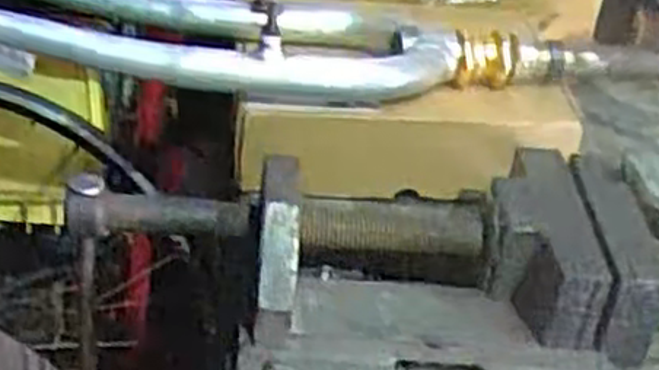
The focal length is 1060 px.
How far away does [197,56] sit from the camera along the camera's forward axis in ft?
2.522

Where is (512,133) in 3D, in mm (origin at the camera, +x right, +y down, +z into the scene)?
(139, -39, 807)

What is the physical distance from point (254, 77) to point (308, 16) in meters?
0.094

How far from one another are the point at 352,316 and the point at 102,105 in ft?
1.537

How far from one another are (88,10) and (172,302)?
0.307 meters

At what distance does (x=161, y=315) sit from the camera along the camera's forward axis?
1034 mm

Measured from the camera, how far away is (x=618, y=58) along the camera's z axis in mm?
866

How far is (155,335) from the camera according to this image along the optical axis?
1043 mm

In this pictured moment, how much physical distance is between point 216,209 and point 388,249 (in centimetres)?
12.0

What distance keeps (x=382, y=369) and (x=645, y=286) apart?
0.543 feet

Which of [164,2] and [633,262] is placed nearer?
[633,262]

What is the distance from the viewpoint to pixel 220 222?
678 millimetres

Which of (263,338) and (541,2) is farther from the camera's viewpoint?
(541,2)

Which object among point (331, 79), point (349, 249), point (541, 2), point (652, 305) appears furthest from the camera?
point (541, 2)

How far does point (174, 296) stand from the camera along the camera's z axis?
1.023m

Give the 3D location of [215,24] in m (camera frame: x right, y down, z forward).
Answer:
(-0.092, -0.130, 0.854)

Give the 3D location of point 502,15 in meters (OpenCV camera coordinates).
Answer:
(0.162, -0.159, 0.996)

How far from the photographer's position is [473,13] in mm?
992

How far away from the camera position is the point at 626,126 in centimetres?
99.7

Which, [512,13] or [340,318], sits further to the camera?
[512,13]

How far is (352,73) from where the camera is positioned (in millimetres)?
797

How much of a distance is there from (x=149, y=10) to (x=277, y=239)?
0.994ft

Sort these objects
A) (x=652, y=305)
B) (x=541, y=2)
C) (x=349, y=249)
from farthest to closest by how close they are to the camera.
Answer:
(x=541, y=2) → (x=349, y=249) → (x=652, y=305)
